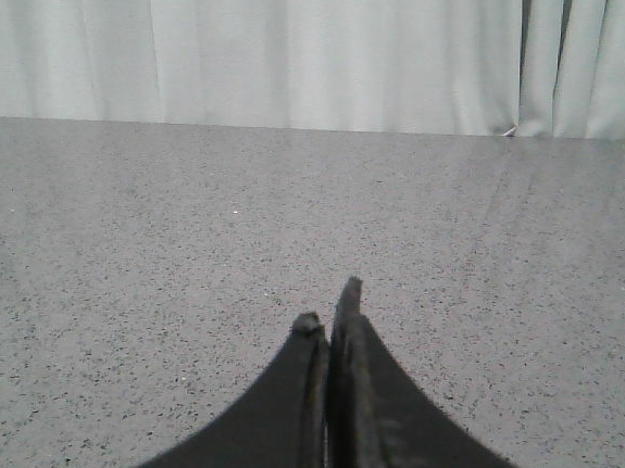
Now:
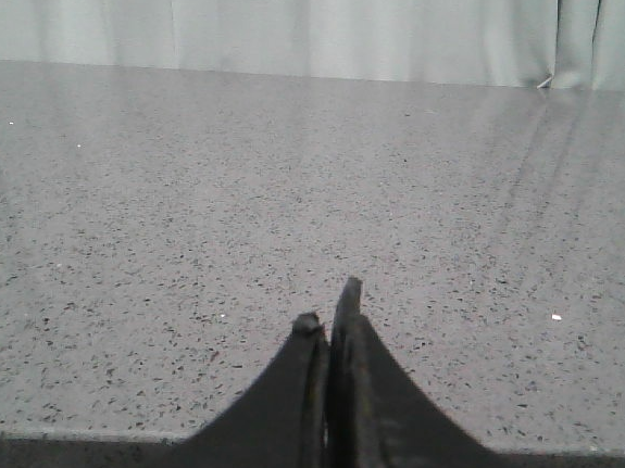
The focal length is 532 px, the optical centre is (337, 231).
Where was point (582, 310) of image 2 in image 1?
[512, 424]
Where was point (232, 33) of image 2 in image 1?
[214, 89]
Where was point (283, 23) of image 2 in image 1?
[263, 79]
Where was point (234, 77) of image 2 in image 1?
[217, 131]
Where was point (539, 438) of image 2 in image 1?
out of view
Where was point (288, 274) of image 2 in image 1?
hidden
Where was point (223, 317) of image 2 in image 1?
hidden
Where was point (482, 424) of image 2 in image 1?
out of view
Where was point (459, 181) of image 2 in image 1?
[421, 269]
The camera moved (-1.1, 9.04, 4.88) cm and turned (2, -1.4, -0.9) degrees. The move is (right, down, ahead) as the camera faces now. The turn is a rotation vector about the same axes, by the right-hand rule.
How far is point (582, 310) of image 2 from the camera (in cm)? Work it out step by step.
Same point in image 1: (512, 424)
Lens distortion: small
Without the rotation = (512, 424) rotated by (-2, 1.4, 0.9) degrees = (526, 450)
Parallax in y = 450 - 310 = 140 px
Pixels from centre = 450 - 231 = 219 px
Depth = (focal length * move down - pixels from centre * move ahead) / parallax = (532 * 9.04 - 219 * 4.88) / 140 = (4809.28 - 1068.72) / 140 = 3740.56 / 140 = 26.7 cm
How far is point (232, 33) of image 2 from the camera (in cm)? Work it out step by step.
Same point in image 1: (214, 89)
Lens distortion: small
Without the rotation = (214, 89) rotated by (-2, 1.4, 0.9) degrees = (231, 108)
Parallax in y = 108 - 33 = 75 px
Pixels from centre = 108 - 231 = -123 px
Depth = (focal length * move down - pixels from centre * move ahead) / parallax = (532 * 9.04 - (-123) * 4.88) / 75 = (4809.28 - (-600.24)) / 75 = 5409.52 / 75 = 72.1 cm
